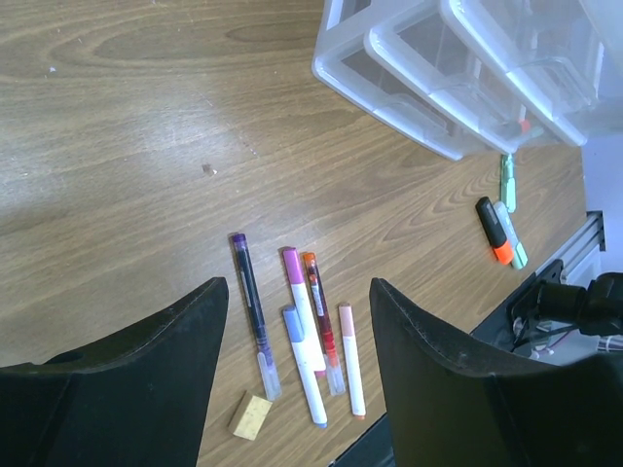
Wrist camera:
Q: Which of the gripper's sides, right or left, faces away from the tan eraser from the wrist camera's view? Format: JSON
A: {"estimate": "right"}
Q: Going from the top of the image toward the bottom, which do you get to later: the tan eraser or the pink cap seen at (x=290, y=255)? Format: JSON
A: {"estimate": "the tan eraser"}
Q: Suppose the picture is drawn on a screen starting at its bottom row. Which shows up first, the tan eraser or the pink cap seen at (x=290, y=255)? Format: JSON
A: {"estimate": "the tan eraser"}
